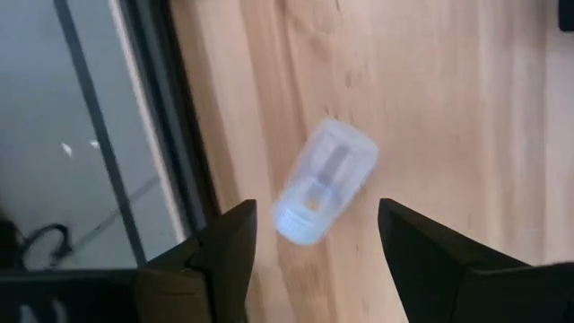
Input: Exceeds 1.5 cm in width: the small vial at pixel (339, 155)?
A) Yes
B) No
Output: A)
Input: How much does the small vial at pixel (339, 155) measure along its longest side?
A) 6.9 cm
B) 1.7 cm
C) 3.4 cm
D) 14.0 cm
Output: A)
Input: For this image, determine the depth of the small vial at pixel (339, 155).
A) 7.5 cm
B) 16.5 cm
Output: B)
